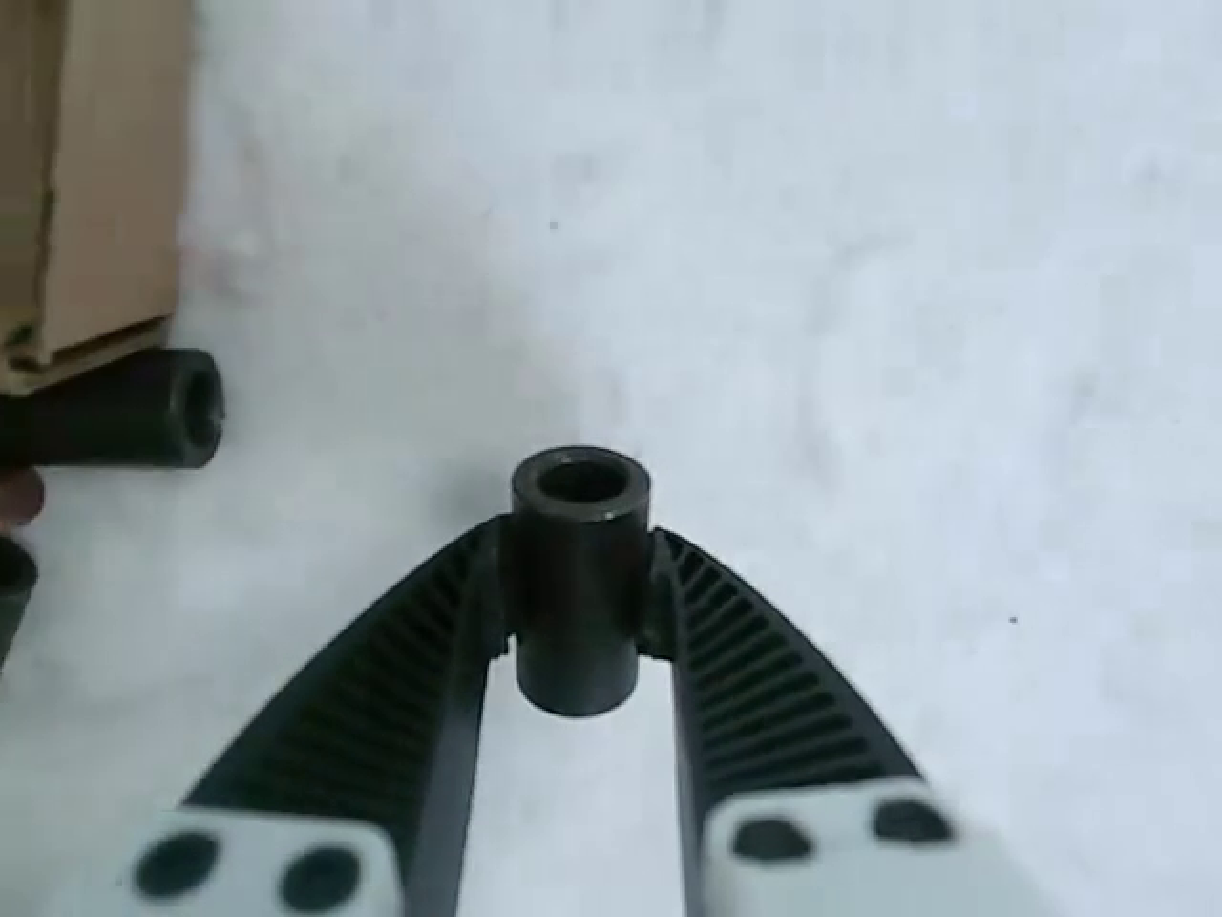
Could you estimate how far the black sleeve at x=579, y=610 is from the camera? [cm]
In this image, the depth of the black sleeve at x=579, y=610 is roughly 12.1 centimeters.

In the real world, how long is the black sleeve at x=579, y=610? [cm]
From one end to the other, the black sleeve at x=579, y=610 is roughly 4.0 centimeters.

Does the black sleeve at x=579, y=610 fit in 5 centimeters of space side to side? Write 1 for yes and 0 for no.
1

